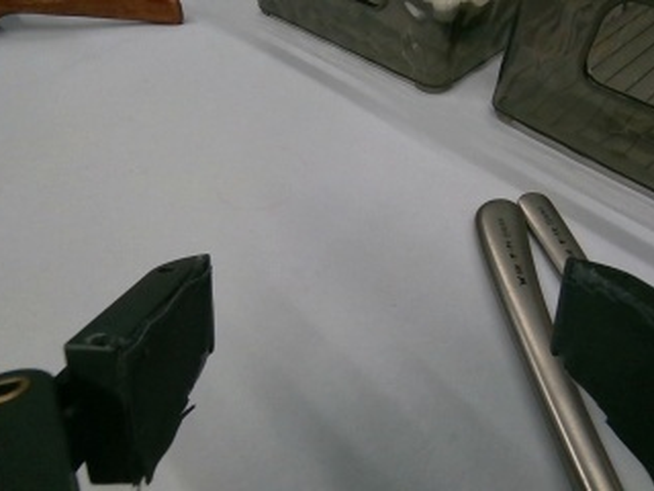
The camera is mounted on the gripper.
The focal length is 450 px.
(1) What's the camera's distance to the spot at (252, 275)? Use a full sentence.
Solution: In camera coordinates, the spot at (252, 275) has a depth of 6.2 inches.
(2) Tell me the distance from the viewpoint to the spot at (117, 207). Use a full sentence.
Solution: The spot at (117, 207) is at a depth of 7.3 inches.
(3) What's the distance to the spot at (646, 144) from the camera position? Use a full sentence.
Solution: The range from the camera to the spot at (646, 144) is 6.1 inches.
